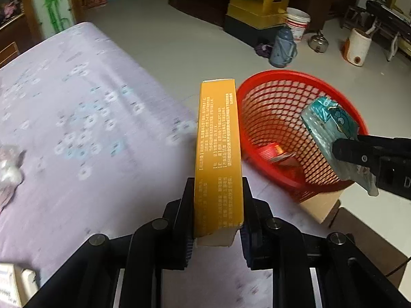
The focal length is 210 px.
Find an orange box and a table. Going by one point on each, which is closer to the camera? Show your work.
Orange box: at (218, 148), depth ≈ 10.9 cm
Table: at (83, 108), depth ≈ 28.4 cm
Compare the depths: 10.9 < 28.4
Closer to the camera: orange box
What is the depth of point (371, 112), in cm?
149.2
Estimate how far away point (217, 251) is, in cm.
17.2
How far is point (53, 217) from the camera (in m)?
0.174
